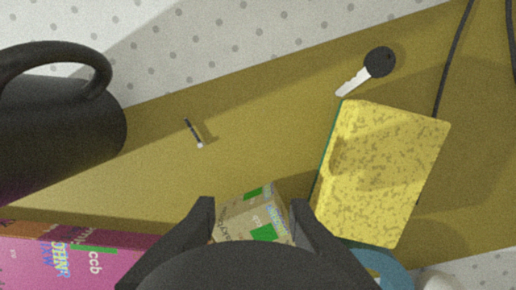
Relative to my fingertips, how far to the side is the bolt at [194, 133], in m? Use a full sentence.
With respect to the gripper tips, the lateral displacement of the bolt at [194, 133] is 0.047 meters left.
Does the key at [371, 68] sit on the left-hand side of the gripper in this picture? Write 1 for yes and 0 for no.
0
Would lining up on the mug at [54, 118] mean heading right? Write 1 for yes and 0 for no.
0
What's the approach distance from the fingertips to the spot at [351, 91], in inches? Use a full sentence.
Moving straight along its axis, the tool tip reaches the level of the spot at [351, 91] after 2.3 inches.
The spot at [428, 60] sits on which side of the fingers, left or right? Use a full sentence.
To center on the spot at [428, 60], the arm must translate right.
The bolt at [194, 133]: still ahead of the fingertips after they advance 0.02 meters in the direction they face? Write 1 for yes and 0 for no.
1
